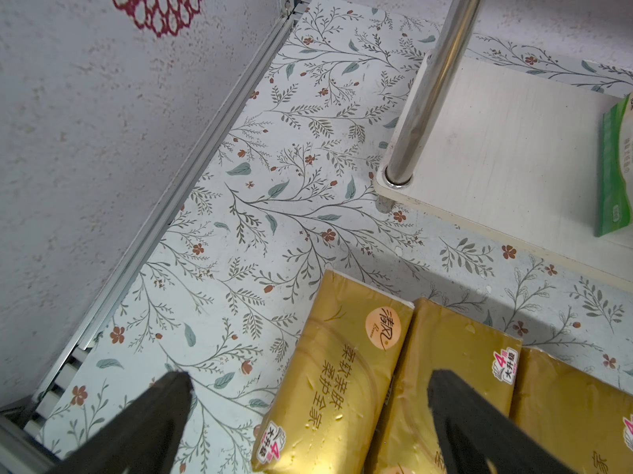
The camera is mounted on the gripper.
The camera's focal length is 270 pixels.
Prompt: Depth estimate for the chrome leg seen at x=428, y=94, please.
Response: 0.178 metres

Prompt: I need the actual distance from pixel x=470, y=145 to the chrome leg seen at x=428, y=94, not the on-screen one.
Response: 0.132 metres

Prompt: Compute the depth of pixel x=132, y=138 in camera coordinates.
Response: 0.327 metres

